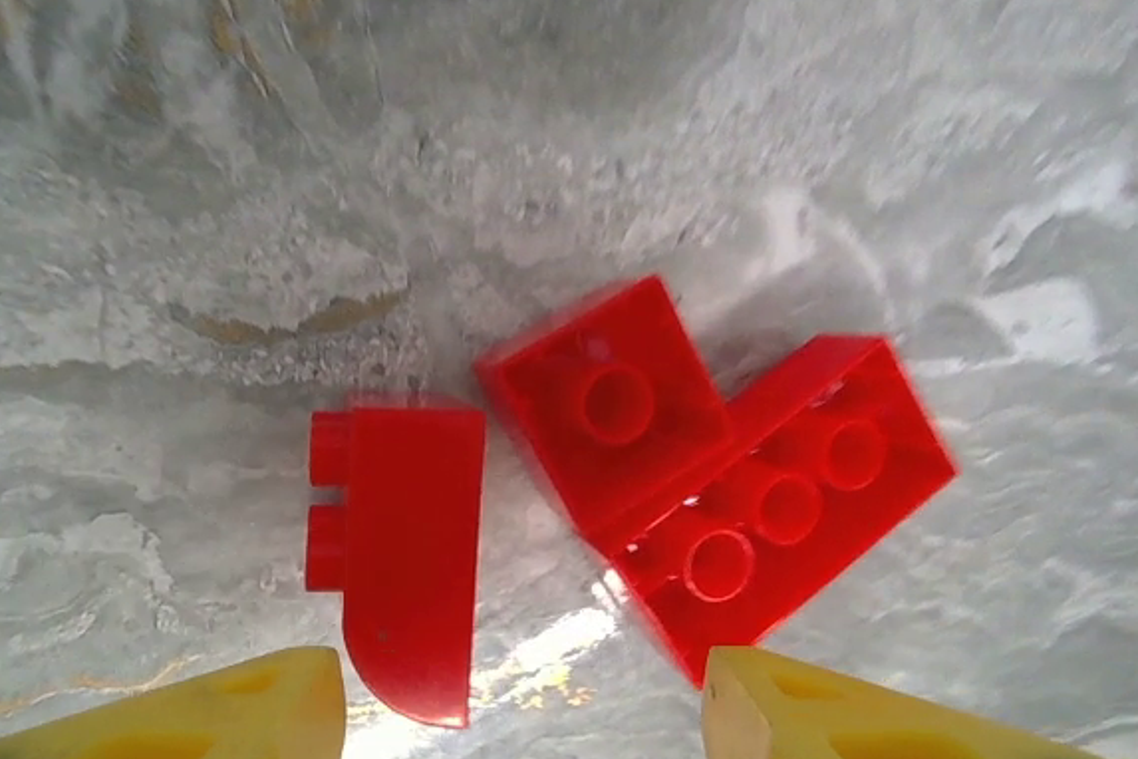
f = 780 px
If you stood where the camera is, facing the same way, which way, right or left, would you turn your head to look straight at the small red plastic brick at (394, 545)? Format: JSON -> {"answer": "left"}
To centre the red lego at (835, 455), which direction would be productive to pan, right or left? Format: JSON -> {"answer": "right"}
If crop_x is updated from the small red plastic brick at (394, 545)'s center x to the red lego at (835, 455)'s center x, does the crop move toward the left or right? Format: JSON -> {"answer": "right"}
